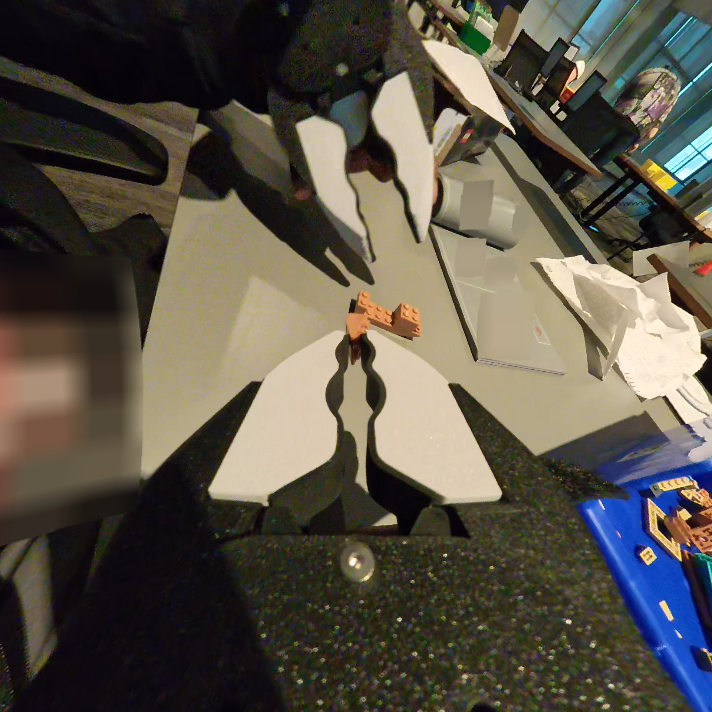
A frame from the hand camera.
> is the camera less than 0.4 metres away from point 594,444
Yes
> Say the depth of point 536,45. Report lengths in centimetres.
Roughly 314.7 centimetres
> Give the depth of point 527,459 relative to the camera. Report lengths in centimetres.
Roughly 7.2 centimetres
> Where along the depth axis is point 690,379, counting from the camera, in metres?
Roughly 0.440 metres
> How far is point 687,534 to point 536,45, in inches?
Roughly 188.0 inches
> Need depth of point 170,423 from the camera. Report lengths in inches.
Roughly 5.4 inches
